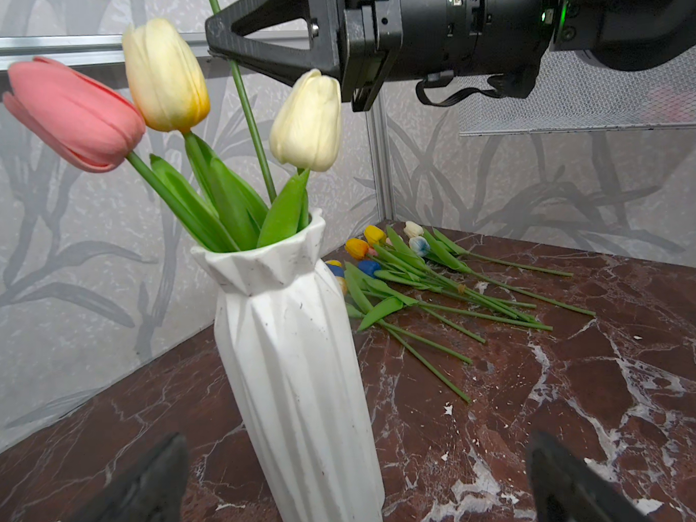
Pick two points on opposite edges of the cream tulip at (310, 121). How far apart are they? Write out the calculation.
True size ≈ 4.5 cm
Opposite edges: (296, 166), (325, 76)
Apparent size = √((325 − 296)² + (166 − 76)²) = 95 px
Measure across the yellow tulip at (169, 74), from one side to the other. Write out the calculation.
True size ≈ 3.2 cm
Opposite edges: (129, 86), (199, 66)
Apparent size = √((199 − 129)² + (86 − 66)²) = 73 px
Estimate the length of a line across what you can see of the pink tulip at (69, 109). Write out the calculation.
True size ≈ 3.0 cm
Opposite edges: (45, 143), (92, 79)
Apparent size = √((92 − 45)² + (143 − 79)²) = 79 px
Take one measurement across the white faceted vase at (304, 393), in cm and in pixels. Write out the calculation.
True size ≈ 7.3 cm
Opposite edges: (240, 411), (360, 378)
Apparent size = √((360 − 240)² + (411 − 378)²) = 124 px
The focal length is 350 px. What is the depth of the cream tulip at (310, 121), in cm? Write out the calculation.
Distance = focal length × true size / apparent size = 350 × 4.5 / 95 = 16.6 cm
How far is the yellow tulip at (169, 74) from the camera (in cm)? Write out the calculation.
Distance = focal length × true size / apparent size = 350 × 3.2 / 73 = 15.3 cm
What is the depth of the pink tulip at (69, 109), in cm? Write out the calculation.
Distance = focal length × true size / apparent size = 350 × 3.0 / 79 = 13.3 cm
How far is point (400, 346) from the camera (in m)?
0.455
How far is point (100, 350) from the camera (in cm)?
50.0
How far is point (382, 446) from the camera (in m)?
0.335
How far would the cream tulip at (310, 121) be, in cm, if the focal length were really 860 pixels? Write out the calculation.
Distance = focal length × true size / apparent size = 860 × 4.5 / 95 = 40.7 cm
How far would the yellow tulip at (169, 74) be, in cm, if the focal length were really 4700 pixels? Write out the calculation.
Distance = focal length × true size / apparent size = 4700 × 3.2 / 73 = 206.0 cm
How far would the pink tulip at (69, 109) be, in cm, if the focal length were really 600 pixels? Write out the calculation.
Distance = focal length × true size / apparent size = 600 × 3.0 / 79 = 22.8 cm
